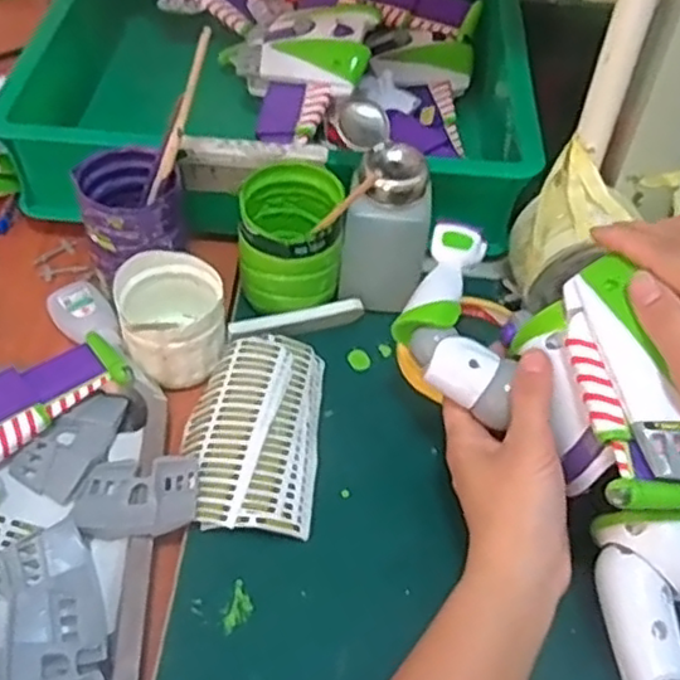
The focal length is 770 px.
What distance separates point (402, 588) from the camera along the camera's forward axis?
393mm

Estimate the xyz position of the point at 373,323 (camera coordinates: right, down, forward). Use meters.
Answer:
(0.021, -0.010, 0.511)

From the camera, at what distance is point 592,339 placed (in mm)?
362

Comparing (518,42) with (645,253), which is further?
(518,42)

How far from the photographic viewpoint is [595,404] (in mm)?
353

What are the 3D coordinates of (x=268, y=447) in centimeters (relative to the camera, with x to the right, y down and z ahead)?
(-4.0, 6.0, 42.2)

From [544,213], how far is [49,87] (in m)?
0.362

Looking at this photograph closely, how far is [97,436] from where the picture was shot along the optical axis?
1.455 feet

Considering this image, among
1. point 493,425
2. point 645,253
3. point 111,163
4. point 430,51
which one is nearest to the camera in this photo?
point 645,253

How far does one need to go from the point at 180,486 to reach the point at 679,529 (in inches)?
9.86

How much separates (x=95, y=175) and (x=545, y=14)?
1.875 feet

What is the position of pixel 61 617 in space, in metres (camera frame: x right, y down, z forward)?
(-0.138, 0.137, 0.370)

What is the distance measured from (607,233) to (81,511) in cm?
30.5

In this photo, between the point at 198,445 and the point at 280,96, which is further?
the point at 280,96

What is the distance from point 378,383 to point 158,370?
0.136 metres

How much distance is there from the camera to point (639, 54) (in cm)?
44.3

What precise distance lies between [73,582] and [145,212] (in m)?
0.213

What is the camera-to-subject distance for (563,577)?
0.343 m

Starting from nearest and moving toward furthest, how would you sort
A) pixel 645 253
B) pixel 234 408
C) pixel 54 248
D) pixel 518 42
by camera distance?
pixel 645 253, pixel 234 408, pixel 54 248, pixel 518 42

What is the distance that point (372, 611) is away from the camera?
0.383 meters

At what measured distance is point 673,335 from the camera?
335mm

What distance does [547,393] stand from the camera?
1.225ft

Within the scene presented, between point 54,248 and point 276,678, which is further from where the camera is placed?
point 54,248
